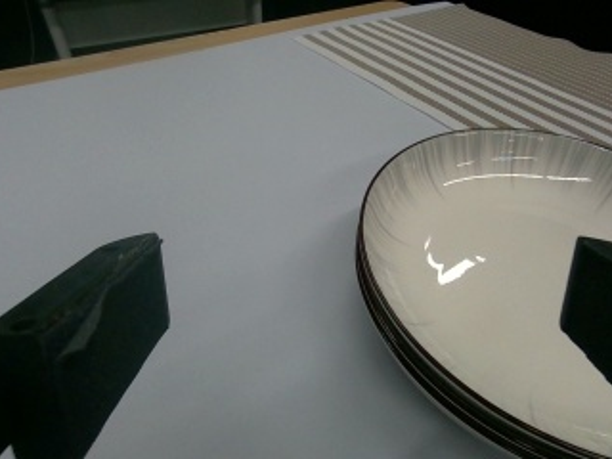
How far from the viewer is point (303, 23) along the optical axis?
0.523 metres

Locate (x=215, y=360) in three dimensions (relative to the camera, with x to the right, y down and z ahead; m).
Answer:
(-0.039, 0.057, 0.183)

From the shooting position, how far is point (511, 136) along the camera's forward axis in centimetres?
24.0

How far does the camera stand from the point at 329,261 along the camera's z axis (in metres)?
0.228

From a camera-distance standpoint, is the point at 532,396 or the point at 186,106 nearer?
the point at 532,396

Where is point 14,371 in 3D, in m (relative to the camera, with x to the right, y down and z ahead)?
(-0.038, 0.019, 0.056)

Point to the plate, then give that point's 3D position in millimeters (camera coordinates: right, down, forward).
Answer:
[530,287], at (118, 31, 213)

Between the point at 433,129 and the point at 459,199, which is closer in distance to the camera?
the point at 459,199

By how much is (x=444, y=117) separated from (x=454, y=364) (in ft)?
0.774

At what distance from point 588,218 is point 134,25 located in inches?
66.02

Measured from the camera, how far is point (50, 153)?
28.8 cm

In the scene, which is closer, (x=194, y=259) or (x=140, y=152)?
(x=194, y=259)

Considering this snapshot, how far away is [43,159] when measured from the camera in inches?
11.14

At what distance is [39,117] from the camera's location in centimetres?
32.1

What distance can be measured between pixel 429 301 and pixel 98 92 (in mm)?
318

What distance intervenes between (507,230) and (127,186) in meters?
0.235

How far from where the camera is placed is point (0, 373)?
0.183 ft

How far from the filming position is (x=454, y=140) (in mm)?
237
